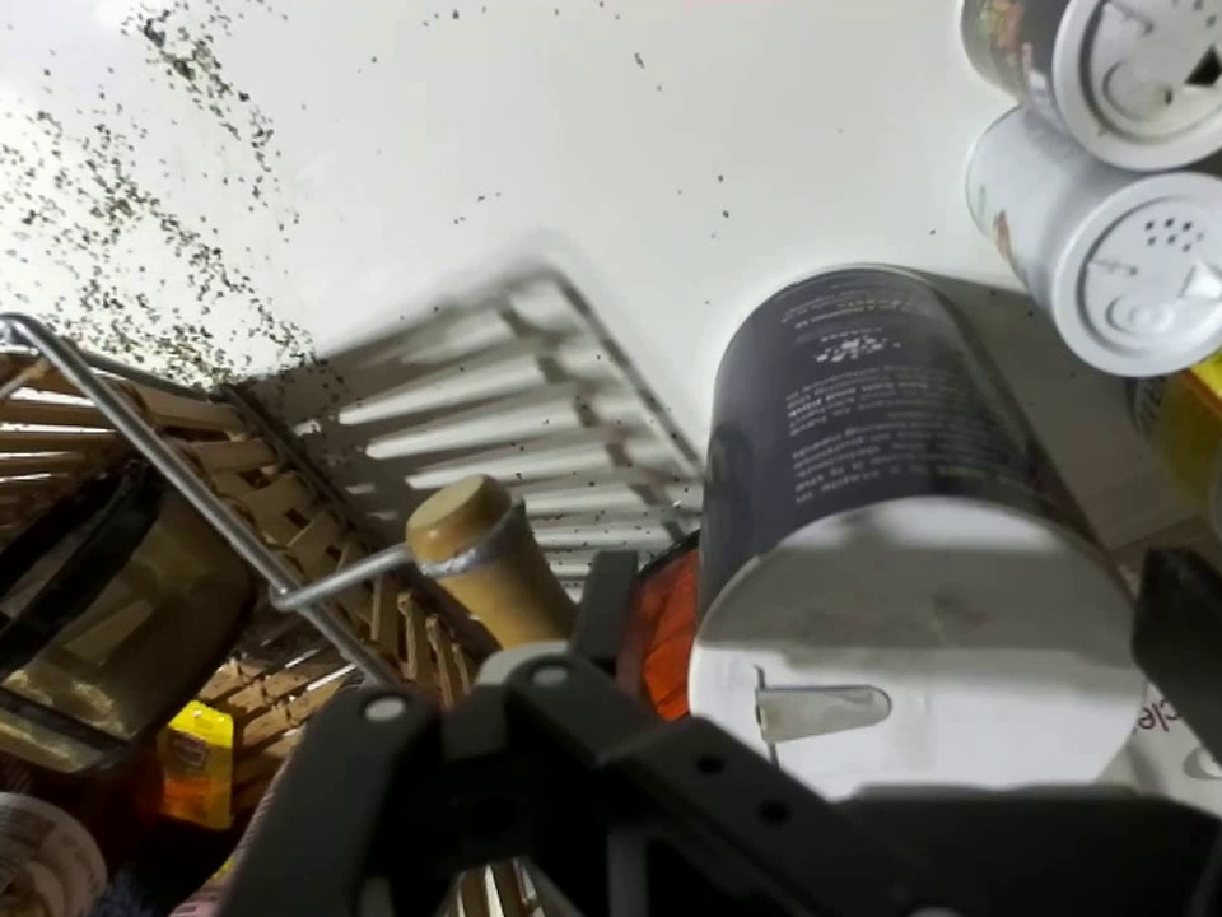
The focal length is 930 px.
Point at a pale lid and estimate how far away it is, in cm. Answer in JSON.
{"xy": [912, 653], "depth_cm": 16.3}
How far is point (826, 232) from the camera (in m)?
0.265
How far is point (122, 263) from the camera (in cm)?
27.8
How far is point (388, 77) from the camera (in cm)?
25.0
